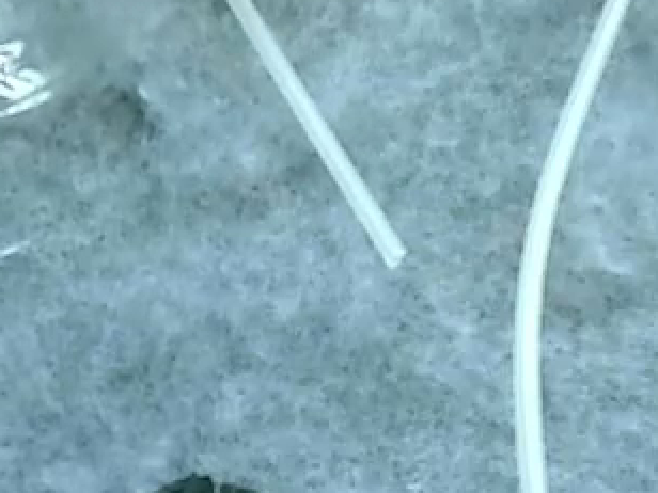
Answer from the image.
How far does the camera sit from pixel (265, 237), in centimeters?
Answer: The depth is 14.1 cm.
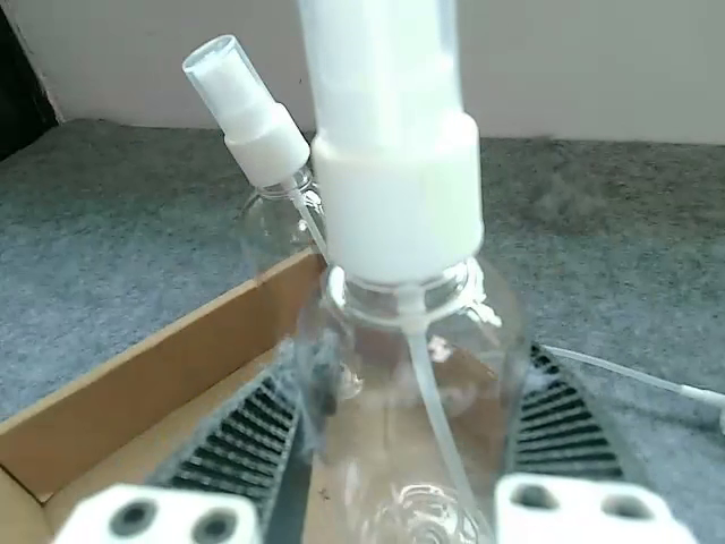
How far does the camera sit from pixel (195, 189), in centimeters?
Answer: The depth is 38.0 cm.
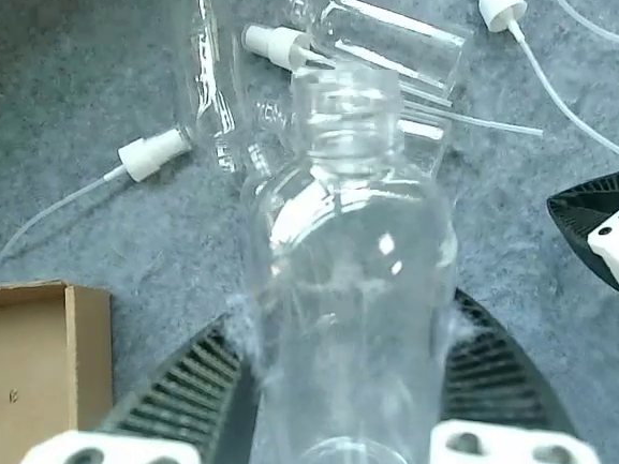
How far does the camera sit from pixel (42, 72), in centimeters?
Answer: The depth is 33.6 cm.
